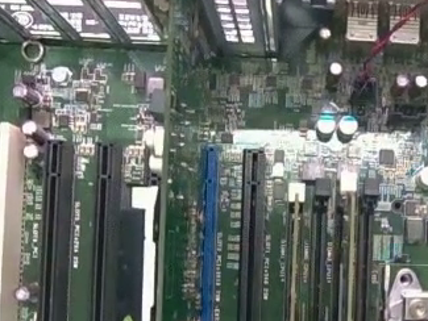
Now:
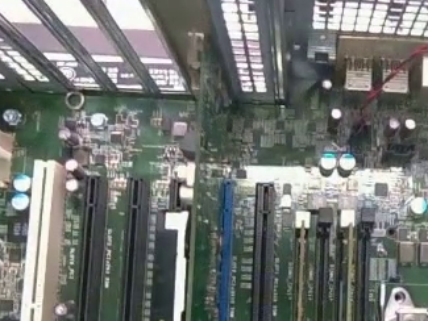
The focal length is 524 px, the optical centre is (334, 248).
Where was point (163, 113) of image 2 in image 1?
[137, 67]
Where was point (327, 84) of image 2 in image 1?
[325, 34]
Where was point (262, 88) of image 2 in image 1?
[249, 38]
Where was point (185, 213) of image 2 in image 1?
[153, 189]
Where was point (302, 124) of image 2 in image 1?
[296, 80]
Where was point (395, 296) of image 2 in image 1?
[401, 278]
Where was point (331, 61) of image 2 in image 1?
[329, 5]
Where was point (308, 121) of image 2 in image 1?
[304, 77]
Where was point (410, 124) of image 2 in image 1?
[421, 81]
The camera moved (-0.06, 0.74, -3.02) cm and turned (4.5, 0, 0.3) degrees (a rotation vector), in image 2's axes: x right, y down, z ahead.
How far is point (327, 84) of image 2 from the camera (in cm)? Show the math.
In image 1: (325, 34)
Lens distortion: small
With the camera's turn undone = (325, 34) rotated by (-4.5, 0, -0.3) degrees = (324, 81)
Disparity in x = 324 − 327 = -3 px, too small to triangulate
Depth ≈ 25.6 cm
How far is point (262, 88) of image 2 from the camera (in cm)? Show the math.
In image 1: (249, 38)
Lens distortion: small
With the camera's turn undone = (249, 38) rotated by (-4.5, 0, -0.3) degrees = (250, 85)
Disparity in x = 250 − 262 = -12 px
Pixels from centre = 250 − 334 = -84 px
Depth = (focal length × move right − pixels from centre × move ahead) / disparity = (524 × (-0.06) − (-84) × (-3.02)) / (-12) = (-31.44 − 253.68) / (-12) = -285.12 / (-12) = 23.8 cm
